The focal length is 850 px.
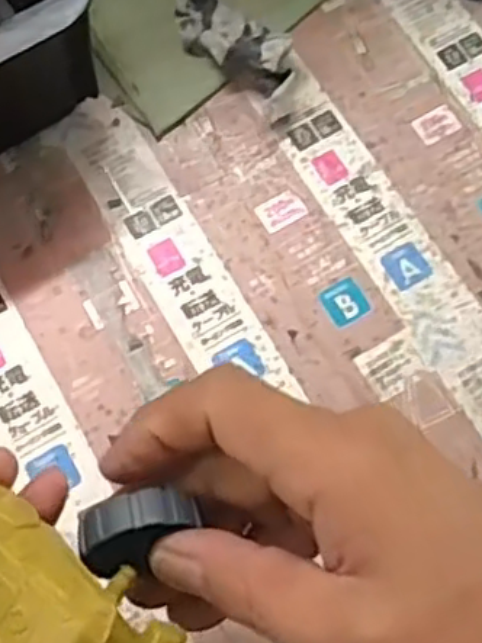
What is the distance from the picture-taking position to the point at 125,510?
26.0cm

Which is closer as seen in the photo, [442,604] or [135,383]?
[442,604]

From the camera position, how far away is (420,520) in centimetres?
23.3

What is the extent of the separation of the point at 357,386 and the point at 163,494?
0.158m

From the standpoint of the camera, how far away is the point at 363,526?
23.3 cm

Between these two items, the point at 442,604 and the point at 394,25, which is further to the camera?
the point at 394,25

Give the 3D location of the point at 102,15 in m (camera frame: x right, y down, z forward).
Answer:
(-0.074, -0.163, 0.438)

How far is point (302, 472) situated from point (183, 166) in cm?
22.6

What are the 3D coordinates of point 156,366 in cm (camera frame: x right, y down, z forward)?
(-3.9, 2.0, 39.7)

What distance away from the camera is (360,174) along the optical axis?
42.8 centimetres

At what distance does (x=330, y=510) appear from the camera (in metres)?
0.236

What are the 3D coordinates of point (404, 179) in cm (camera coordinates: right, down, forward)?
(8.3, -7.2, 43.0)

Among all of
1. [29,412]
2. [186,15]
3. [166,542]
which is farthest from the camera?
[186,15]

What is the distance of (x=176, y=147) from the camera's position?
16.85 inches

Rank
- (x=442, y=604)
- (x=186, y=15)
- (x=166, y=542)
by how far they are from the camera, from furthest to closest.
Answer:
(x=186, y=15)
(x=166, y=542)
(x=442, y=604)

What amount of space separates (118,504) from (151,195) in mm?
198

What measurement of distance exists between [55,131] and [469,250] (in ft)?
0.706

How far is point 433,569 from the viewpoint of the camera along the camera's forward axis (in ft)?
0.759

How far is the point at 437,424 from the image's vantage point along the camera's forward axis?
0.397 m

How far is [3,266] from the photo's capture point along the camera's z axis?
0.406 meters

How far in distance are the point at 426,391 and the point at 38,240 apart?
7.77 inches

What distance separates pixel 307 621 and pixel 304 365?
0.573 feet
